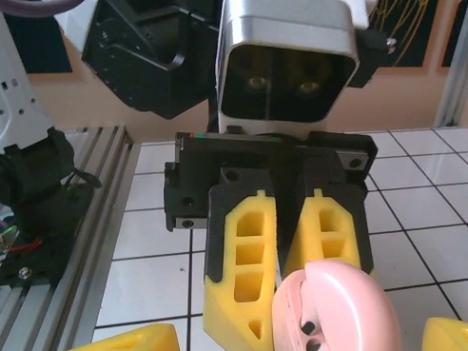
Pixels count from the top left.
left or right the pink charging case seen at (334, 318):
Right
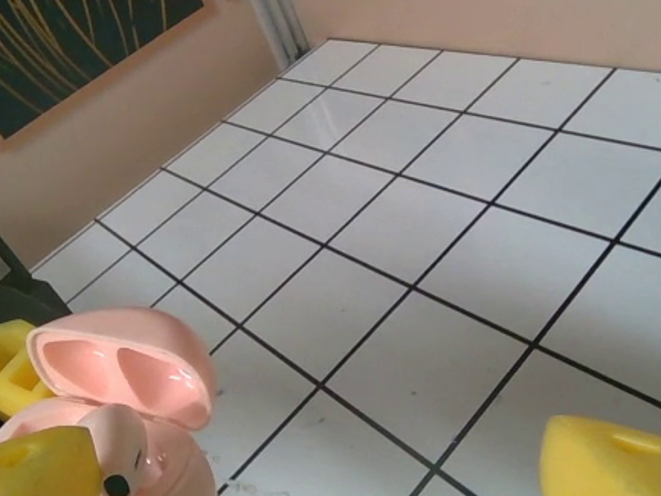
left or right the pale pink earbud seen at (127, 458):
Left
